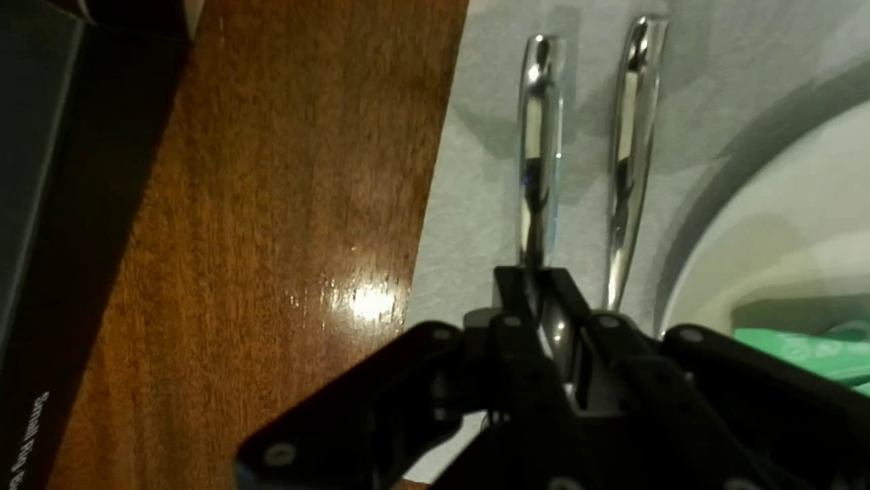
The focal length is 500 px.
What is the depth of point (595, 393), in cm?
12.0
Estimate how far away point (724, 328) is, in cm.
22.6
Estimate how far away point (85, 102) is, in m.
0.17
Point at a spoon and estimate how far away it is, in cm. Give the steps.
Location: (634, 137)
Opposite edges: (612, 159), (649, 164)
Span in pixels = √((649 - 612)² + (164 - 159)²) = 37 px
Actual span ≈ 1.6 cm
Distance from the camera = focal length · actual span / span in pixels = 500 · 1.6 / 37 = 21.6 cm
